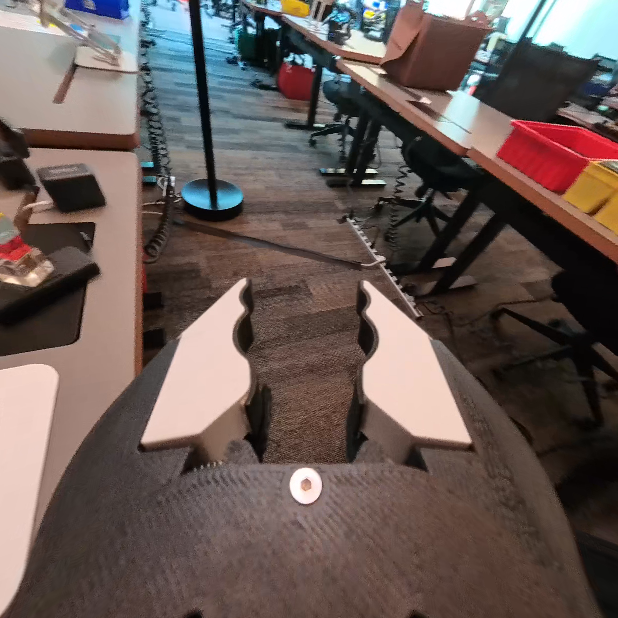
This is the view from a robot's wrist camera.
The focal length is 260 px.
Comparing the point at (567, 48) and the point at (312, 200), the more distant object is the point at (567, 48).
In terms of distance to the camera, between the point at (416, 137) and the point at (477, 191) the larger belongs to the point at (416, 137).
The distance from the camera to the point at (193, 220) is 5 feet.
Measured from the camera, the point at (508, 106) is 5 feet away.
